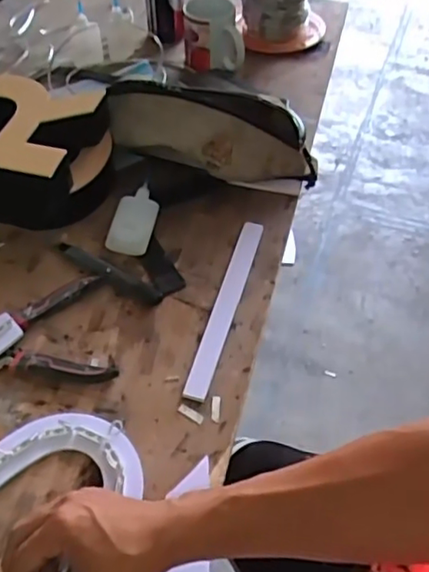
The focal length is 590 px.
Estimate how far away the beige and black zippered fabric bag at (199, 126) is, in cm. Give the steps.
Edge pixels: (110, 125), (308, 148)
True size: about 24.8 cm
Size in the image = sqrt((308 - 110)^2 + (148 - 125)^2) = 199 px
Distance from the camera = focal length * true size / size in the image = 590 * 24.8 / 199 = 73.5 cm
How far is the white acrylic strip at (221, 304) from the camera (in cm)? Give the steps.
Edge pixels: (254, 223), (191, 401)
True size: about 19.9 cm
Size in the image = sqrt((254 - 191)^2 + (401 - 223)^2) = 189 px
Distance from the camera = focal length * true size / size in the image = 590 * 19.9 / 189 = 62.1 cm
